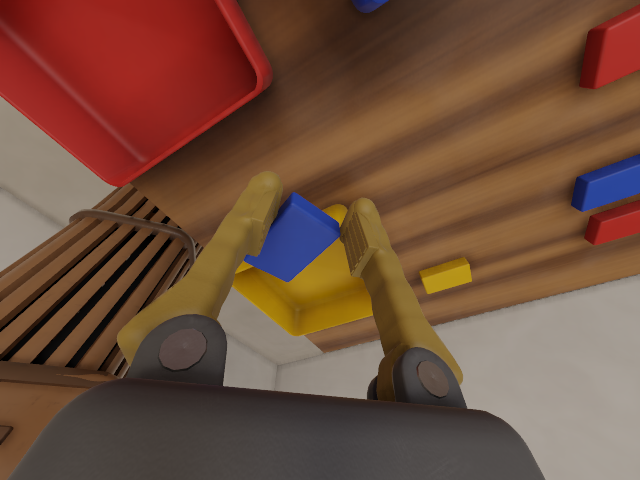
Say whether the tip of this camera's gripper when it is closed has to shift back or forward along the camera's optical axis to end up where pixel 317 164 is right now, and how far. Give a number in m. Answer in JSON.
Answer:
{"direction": "forward", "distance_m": 0.072}

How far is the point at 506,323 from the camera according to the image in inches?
64.52

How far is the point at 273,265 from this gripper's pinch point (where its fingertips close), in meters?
0.046

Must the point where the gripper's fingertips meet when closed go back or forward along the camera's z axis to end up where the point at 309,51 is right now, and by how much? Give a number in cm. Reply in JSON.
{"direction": "forward", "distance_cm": 2.2}

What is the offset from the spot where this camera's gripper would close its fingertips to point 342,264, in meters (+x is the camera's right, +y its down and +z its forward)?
(0.032, 0.048, 0.149)

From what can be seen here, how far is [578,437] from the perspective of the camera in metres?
1.167

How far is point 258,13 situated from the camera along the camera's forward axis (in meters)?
0.144

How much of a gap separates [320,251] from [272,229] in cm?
3.2

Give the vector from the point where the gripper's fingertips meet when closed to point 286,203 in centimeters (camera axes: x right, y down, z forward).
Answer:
(-1.4, -0.2, -0.7)

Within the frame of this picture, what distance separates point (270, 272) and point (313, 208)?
5.4 cm

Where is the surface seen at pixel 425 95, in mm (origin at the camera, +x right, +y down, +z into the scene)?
(79, -109, 173)

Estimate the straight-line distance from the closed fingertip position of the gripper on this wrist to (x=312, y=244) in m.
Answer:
0.021

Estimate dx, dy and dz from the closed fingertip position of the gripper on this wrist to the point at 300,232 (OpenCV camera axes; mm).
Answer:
(-7, 14, -2)

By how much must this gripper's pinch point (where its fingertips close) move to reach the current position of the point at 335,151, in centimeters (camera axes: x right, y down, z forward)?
(1.7, -5.8, 6.4)

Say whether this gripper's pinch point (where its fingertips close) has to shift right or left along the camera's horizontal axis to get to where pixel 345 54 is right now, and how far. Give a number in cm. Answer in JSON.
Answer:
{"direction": "right", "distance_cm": 2.1}

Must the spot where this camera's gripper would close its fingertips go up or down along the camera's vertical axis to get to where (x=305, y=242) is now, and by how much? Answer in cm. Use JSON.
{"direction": "down", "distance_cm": 2.0}

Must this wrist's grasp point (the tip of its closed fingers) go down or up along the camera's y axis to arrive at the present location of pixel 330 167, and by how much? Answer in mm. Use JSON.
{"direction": "up", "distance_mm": 47}

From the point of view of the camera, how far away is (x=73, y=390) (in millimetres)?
285

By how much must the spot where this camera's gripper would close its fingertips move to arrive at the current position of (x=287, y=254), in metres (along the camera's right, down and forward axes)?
(-0.016, 0.027, 0.009)

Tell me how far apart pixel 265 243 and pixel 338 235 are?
0.143 feet
